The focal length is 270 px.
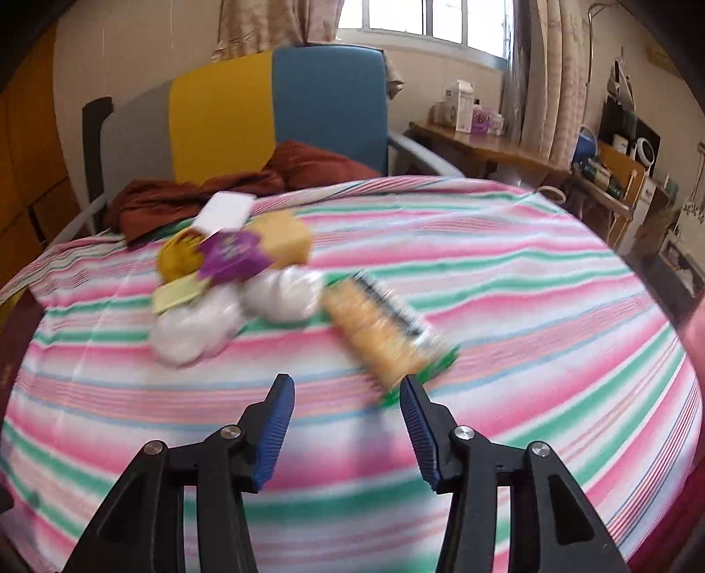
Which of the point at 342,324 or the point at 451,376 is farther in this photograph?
the point at 342,324

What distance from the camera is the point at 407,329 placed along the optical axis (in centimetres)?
17.2

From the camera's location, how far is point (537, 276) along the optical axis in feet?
0.793

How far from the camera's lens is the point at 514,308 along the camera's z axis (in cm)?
20.8

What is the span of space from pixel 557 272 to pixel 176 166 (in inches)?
42.22

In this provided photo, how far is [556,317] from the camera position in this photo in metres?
0.200

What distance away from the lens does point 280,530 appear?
3.86 inches

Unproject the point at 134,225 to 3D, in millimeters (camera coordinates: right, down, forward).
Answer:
(-295, -114, 277)

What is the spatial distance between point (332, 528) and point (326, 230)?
0.277 metres

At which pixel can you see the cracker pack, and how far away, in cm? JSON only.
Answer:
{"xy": [379, 335], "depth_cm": 17.1}

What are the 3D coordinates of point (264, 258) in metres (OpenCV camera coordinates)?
(-0.058, -0.035, 0.185)

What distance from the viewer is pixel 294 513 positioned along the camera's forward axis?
0.106 metres

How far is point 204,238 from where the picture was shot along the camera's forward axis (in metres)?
0.210

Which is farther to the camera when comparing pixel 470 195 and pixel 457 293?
pixel 470 195

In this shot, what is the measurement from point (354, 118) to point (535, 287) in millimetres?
801

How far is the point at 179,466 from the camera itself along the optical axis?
6.1cm

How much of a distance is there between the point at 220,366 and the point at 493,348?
0.199m
